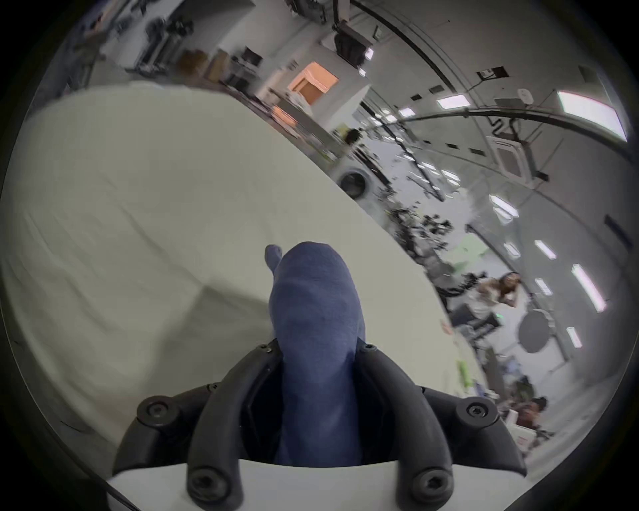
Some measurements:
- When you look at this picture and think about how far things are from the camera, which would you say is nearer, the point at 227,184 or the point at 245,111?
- The nearer one is the point at 227,184.
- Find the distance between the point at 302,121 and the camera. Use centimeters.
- Close to 166.5 centimeters.
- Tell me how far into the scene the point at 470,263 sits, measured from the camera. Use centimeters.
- 437.2 centimeters.
